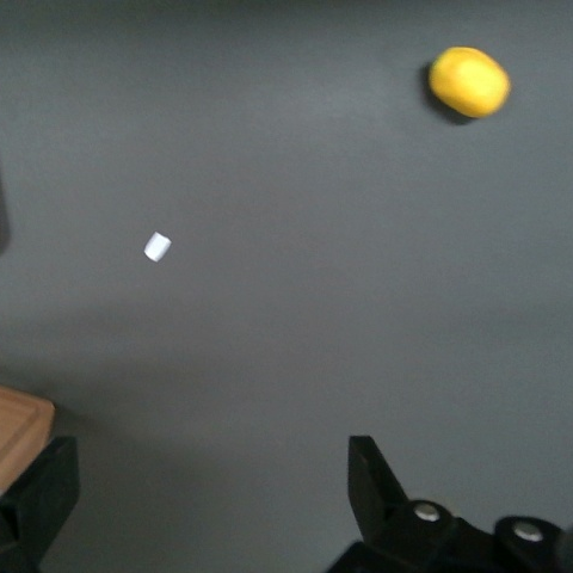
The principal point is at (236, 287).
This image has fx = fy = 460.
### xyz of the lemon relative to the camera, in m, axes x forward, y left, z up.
[0.451, -0.227, 0.207]

